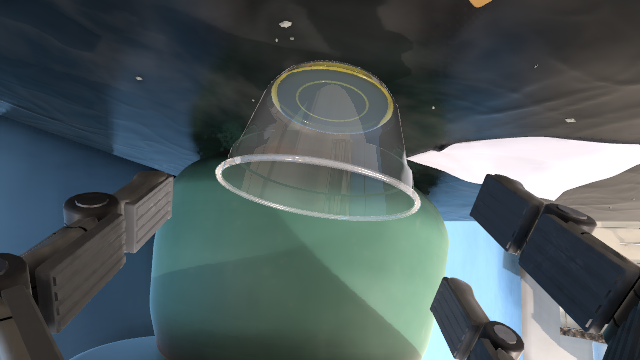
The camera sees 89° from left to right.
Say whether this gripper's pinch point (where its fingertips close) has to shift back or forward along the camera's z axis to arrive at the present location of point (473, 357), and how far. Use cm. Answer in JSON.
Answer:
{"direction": "back", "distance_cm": 2.2}

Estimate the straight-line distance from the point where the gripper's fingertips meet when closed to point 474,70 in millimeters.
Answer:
103

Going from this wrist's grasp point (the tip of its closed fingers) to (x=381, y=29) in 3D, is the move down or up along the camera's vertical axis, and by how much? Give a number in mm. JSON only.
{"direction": "up", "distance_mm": 83}

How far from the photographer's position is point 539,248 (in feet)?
0.338

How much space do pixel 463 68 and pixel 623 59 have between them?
6.1cm

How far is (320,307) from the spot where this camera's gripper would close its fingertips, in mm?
102

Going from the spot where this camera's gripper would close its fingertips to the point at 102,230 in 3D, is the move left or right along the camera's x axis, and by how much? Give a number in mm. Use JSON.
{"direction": "left", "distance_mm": 62}

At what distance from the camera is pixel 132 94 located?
233 millimetres

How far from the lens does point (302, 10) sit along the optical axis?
0.136 meters

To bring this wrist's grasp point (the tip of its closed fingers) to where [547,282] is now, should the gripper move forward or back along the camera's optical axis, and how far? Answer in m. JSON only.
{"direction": "back", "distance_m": 0.049}

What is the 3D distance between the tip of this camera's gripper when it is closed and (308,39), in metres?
0.085

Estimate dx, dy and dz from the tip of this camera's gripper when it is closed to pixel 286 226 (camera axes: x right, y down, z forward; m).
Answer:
(-0.023, 0.014, 0.082)

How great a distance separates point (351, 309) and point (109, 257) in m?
0.168

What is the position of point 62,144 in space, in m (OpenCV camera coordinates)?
(-0.278, -0.038, 0.350)

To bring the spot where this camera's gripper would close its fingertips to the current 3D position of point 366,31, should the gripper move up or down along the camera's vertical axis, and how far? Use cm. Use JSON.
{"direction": "up", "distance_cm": 8.3}

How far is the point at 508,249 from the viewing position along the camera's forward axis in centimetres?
11.7

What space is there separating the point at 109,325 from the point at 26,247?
0.121 meters

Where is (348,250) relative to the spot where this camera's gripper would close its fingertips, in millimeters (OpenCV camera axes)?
(21, 31, 84)

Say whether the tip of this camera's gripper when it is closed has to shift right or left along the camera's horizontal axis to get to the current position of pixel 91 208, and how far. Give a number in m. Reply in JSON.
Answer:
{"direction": "left", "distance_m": 0.070}

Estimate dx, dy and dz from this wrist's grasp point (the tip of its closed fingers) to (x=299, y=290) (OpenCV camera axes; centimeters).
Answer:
(-1.4, 5.7, 7.5)
